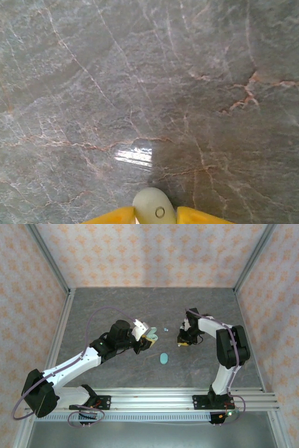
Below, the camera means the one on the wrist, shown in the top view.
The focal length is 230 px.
(1) From the wrist camera view, how far is the whitish earbud at x=154, y=220 from the fingertips? Answer in cm. Number only.
Solution: 0.4
